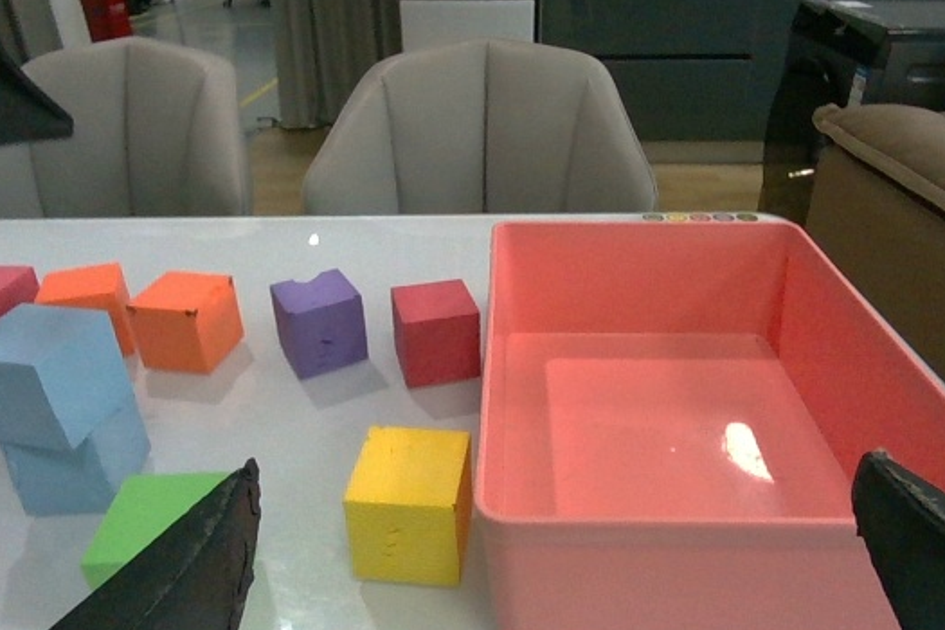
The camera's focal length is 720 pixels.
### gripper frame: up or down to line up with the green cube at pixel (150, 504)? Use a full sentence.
In the gripper frame, the vertical direction toward the green cube at pixel (150, 504) is down.

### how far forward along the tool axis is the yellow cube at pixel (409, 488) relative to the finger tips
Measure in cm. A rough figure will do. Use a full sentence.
The approach-axis offset between the TCP and the yellow cube at pixel (409, 488) is 21 centimetres.

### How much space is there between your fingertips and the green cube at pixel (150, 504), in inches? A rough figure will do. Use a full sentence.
Measured from the fingertips, the green cube at pixel (150, 504) is 13 inches away.

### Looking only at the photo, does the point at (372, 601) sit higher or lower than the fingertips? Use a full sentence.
The point at (372, 601) is lower in the photo.

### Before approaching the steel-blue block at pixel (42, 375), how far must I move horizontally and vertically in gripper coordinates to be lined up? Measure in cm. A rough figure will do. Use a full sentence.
The sideways and vertical offset from the gripper's axis to the steel-blue block at pixel (42, 375) is 24 centimetres to the left and 15 centimetres down.

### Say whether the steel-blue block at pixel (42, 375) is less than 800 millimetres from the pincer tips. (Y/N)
Y

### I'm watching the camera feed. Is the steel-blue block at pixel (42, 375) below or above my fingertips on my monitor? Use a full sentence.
In the photo, the steel-blue block at pixel (42, 375) is above the fingertips.

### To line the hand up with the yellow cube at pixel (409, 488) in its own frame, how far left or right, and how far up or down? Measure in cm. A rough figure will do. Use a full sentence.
The sideways and vertical offset from the gripper's axis to the yellow cube at pixel (409, 488) is 4 centimetres to the left and 20 centimetres down.

